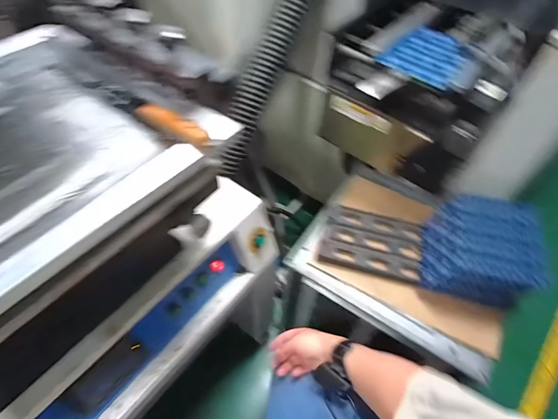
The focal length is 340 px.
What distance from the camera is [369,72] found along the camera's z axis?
824mm

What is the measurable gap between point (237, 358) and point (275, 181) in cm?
85.0

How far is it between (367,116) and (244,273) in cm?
48.2

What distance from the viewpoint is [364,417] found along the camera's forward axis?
1.864 ft

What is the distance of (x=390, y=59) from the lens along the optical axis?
655mm

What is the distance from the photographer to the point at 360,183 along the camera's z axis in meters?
0.951

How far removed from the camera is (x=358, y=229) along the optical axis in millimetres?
844

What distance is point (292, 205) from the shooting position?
5.210 feet

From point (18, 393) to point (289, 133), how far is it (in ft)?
3.493

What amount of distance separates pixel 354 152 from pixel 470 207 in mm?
359

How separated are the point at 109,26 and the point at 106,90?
0.084m

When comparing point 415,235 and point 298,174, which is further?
point 298,174

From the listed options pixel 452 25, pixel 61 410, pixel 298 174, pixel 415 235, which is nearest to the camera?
pixel 61 410

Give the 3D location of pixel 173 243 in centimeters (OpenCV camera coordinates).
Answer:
(-18.5, 6.0, 59.9)

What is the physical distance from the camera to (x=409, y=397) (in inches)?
17.95

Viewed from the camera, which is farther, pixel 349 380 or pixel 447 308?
pixel 447 308

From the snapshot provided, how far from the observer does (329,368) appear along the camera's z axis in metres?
0.614

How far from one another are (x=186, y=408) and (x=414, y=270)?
2.697 ft

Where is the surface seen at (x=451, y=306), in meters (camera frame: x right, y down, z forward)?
(0.378, 0.213, 0.746)

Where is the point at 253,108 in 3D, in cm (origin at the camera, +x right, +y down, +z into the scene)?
(-6.7, -26.6, 91.5)

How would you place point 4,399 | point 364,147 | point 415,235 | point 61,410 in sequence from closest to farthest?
point 4,399
point 61,410
point 415,235
point 364,147

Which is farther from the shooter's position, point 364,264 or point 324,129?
point 324,129

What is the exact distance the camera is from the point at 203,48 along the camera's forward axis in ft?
3.413
